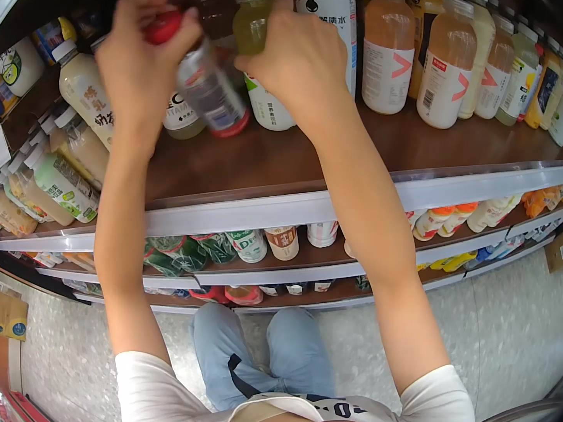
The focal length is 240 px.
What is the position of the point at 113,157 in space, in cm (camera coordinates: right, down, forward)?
(-14.0, -4.5, 16.2)

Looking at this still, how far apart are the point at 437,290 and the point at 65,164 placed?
132.6cm

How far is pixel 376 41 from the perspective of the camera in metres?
0.217

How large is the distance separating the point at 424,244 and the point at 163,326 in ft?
3.582

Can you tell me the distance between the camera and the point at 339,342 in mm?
845

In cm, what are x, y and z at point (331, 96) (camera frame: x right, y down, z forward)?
(3.6, -7.8, 14.8)

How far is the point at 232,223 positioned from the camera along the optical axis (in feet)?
0.883

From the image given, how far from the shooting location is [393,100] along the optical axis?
0.265 meters

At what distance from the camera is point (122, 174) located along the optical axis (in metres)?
0.165

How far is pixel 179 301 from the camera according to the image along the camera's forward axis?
0.844m

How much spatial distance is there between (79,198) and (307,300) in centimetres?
76.1

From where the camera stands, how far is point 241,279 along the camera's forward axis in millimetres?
580

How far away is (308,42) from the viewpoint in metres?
0.143

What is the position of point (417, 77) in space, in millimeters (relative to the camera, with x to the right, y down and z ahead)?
(204, -189, 265)

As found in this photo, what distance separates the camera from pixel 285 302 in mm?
812
